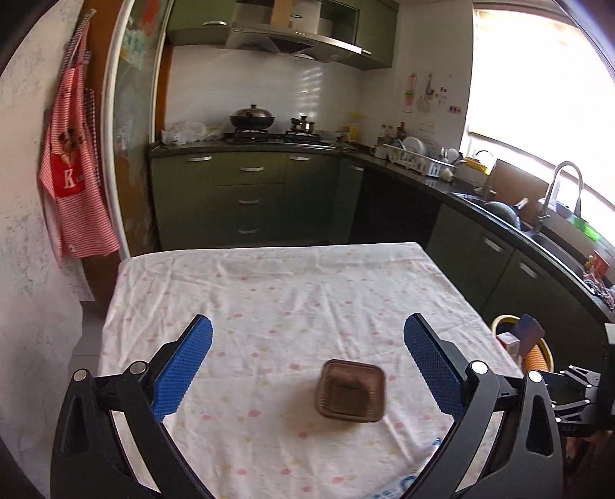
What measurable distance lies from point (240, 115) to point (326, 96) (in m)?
0.900

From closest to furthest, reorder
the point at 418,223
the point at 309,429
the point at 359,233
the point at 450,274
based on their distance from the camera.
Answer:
the point at 309,429, the point at 450,274, the point at 418,223, the point at 359,233

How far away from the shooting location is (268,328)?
302mm

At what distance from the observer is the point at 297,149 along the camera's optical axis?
144.6 cm

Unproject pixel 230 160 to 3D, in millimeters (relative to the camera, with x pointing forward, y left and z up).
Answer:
(1317, 459, 568)

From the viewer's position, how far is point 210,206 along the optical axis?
4.657ft

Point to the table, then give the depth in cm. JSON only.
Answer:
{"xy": [268, 291], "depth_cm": 36.3}

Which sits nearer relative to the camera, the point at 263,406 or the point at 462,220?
the point at 263,406

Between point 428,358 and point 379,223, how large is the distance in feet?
4.363

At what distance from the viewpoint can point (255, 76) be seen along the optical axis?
1.476 meters

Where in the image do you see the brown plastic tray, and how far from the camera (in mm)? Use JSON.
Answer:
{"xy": [349, 391], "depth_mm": 232}

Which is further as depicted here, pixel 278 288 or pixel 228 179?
pixel 228 179

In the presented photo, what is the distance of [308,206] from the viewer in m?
1.704

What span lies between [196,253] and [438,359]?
0.404 metres

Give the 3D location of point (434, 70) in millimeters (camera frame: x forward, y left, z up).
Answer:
(1174, -973, 1372)

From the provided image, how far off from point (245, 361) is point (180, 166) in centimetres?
133.4

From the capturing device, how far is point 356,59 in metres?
1.456

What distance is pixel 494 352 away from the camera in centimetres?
28.0

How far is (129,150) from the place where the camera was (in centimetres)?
80.5
